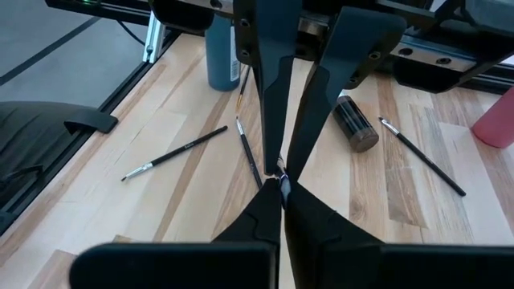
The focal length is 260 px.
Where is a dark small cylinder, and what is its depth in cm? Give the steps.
Pixel: (352, 124)
Edge pixels: (343, 130), (364, 116)
Size in pixels = sqrt((364 - 343)^2 + (130 - 116)^2) = 25 px
Physical size: about 3.1 cm
Distance from the camera = focal length * physical size / size in pixels = 260 * 3.1 / 25 = 32.2 cm
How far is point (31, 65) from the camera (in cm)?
168.9
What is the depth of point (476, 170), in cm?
33.3
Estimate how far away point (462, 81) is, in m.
0.143
